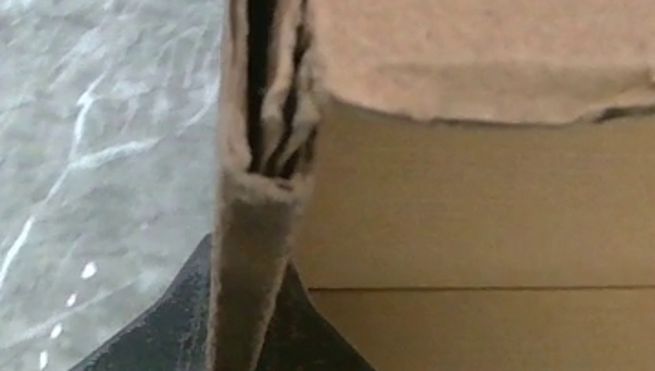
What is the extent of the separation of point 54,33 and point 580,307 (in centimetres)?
19.2

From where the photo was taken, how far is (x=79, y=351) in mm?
239

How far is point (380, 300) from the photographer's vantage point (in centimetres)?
23.1

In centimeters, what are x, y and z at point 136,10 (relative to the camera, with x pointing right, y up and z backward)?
(-6.8, 6.2, -27.7)

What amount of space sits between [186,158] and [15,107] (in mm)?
58

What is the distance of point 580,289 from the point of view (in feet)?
0.791

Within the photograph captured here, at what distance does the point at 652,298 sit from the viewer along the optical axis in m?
0.243

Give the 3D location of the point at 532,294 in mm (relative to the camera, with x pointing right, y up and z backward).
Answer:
(60, -32, -238)

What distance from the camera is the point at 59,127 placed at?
25.7 centimetres

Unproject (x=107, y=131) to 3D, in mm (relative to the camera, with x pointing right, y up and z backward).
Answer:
(-74, 18, -261)

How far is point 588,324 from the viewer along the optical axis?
0.239m

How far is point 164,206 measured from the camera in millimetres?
259

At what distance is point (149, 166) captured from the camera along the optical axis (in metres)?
0.262

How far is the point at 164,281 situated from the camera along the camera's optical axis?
0.828ft
